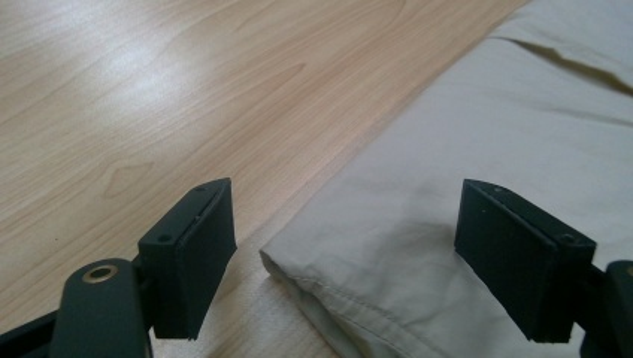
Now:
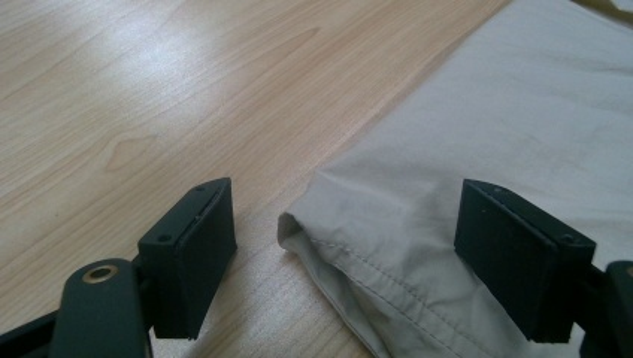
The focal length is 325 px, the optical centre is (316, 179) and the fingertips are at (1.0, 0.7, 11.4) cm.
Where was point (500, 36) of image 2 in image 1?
[465, 78]
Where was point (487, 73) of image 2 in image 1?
[453, 112]
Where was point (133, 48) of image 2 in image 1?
[130, 77]
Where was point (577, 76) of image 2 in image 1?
[528, 117]
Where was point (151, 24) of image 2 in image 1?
[147, 55]
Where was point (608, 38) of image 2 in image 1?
[553, 83]
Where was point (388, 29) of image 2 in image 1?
[368, 66]
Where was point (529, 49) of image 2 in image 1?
[489, 91]
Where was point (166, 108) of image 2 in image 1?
[162, 136]
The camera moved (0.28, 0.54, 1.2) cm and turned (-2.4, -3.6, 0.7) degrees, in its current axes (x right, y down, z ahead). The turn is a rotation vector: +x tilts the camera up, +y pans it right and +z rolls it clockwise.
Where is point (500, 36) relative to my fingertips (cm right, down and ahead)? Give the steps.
In image 1: (465, 78)
Lens distortion: small
With the camera's turn undone = (465, 78) rotated by (2.4, 3.6, -0.7) degrees = (491, 57)
Shift in y = 57 - 36 = 21 px
Pixels from centre = 57 - 179 = -122 px
Depth = (focal length · move down - pixels from centre · move ahead) / shift = (325 · 0.54 - (-122) · 1.2) / 21 = (175.5 - (-146.4)) / 21 = 321.9 / 21 = 15.3 cm
Right of the camera ≈ 8.8 cm
Down from the camera ≈ -6.8 cm
From the fingertips = (right, down, depth) - fingertips = (8.8, -6.8, 15.3) - (1.0, 0.7, 11.4) = (7.8, -7.5, 3.9) cm
Would the fingertips close on that exact spot? no
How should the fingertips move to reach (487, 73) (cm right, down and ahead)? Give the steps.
In image 1: (453, 112)
Lens distortion: small
With the camera's turn undone = (453, 112) rotated by (2.4, 3.6, -0.7) degrees = (478, 94)
Shift in y = 94 - 73 = 21 px
Pixels from centre = 94 - 179 = -85 px
Depth = (focal length · move down - pixels from centre · move ahead) / shift = (325 · 0.54 - (-85) · 1.2) / 21 = (175.5 - (-102)) / 21 = 277.5 / 21 = 13.2 cm
Right of the camera = (x - centre x) · depth / focal length = (487 - 316) · 13.2 / 325 = 6.9 cm
Down from the camera = (y - centre y) · depth / focal length = (73 - 179) · 13.2 / 325 = -4.3 cm
From the fingertips = (right, down, depth) - fingertips = (6.9, -4.3, 13.2) - (1.0, 0.7, 11.4) = (5.9, -5.0, 1.8) cm
Would the fingertips close on that exact spot? no
